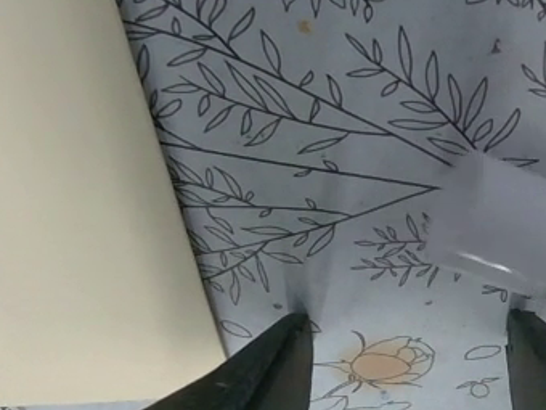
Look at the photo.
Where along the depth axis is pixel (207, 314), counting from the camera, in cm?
~14.8 cm
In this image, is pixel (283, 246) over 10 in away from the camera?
No
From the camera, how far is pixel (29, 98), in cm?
~12.1 cm
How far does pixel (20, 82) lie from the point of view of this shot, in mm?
~120 mm
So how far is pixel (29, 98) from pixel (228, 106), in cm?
~3.1 cm
